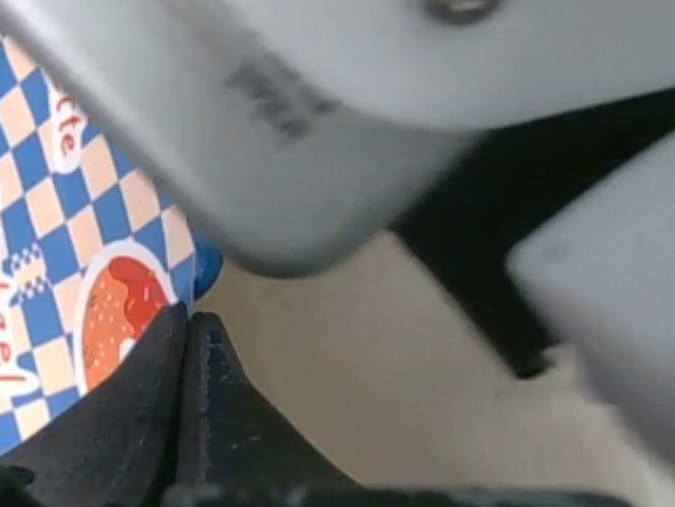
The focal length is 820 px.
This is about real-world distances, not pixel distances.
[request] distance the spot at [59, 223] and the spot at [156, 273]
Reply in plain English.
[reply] As the crow flies, the spot at [59, 223] to the spot at [156, 273] is 1.1 inches.
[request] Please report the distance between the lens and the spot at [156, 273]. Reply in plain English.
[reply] From where the picture was taken, the spot at [156, 273] is about 6.3 inches away.
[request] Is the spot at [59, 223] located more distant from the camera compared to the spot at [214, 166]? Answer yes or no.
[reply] Yes
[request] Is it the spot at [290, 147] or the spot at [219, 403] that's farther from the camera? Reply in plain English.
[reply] Comparing how far the spot at [290, 147] and the spot at [219, 403] are from the camera, the farther is the spot at [219, 403].
